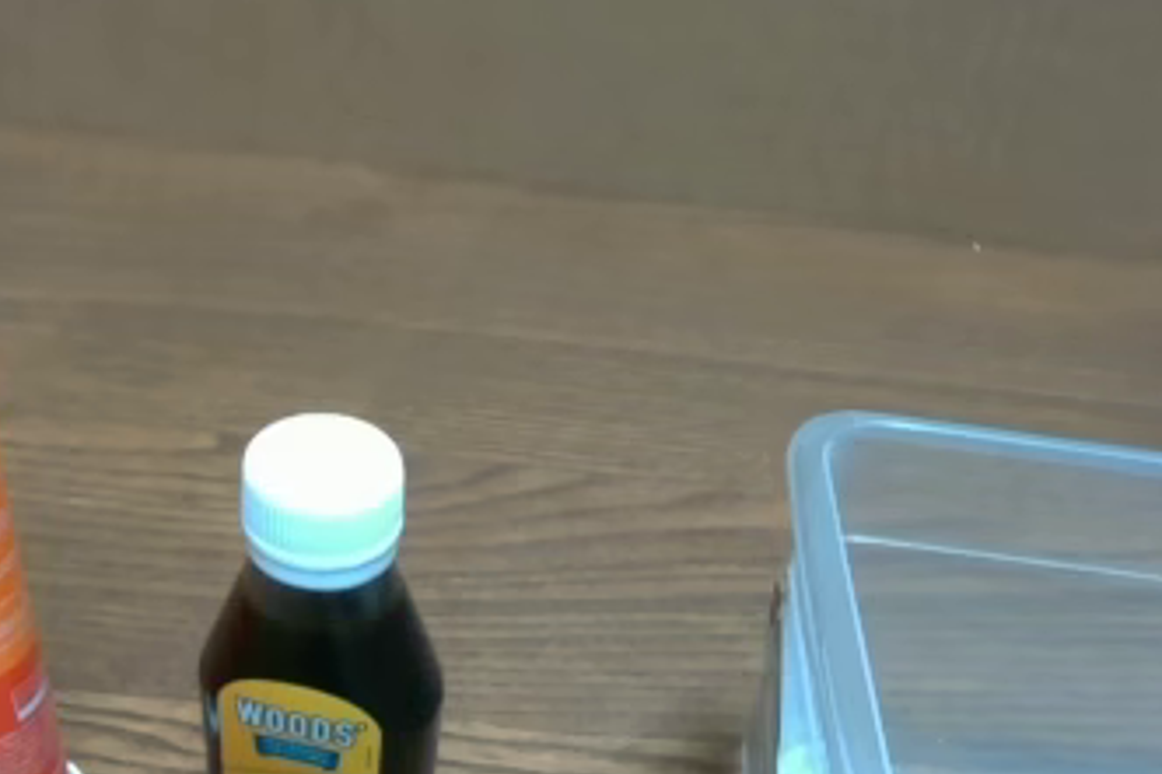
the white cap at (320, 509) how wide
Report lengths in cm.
2.8 centimetres
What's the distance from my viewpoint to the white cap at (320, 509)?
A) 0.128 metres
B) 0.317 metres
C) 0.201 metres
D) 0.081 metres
C
